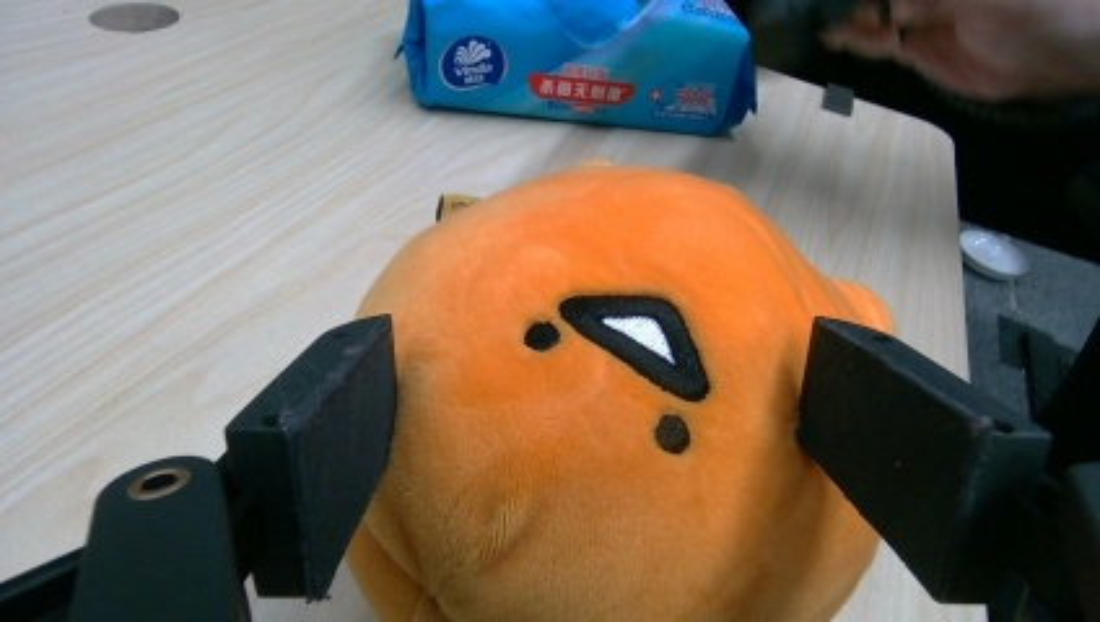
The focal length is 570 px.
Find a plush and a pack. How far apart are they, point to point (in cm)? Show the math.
Plush: at (610, 390), depth ≈ 9.2 cm
Pack: at (579, 66), depth ≈ 31.1 cm
Difference across the image ≈ 14.9 cm
Depth difference = 31.1 − 9.2 = 21.9 cm
Distance = √(difference across the image² + depth difference²) = √(14.9² + 21.9²) = 26.5 cm
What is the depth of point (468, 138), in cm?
31.4
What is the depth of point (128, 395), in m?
0.183
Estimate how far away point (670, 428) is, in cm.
9.1
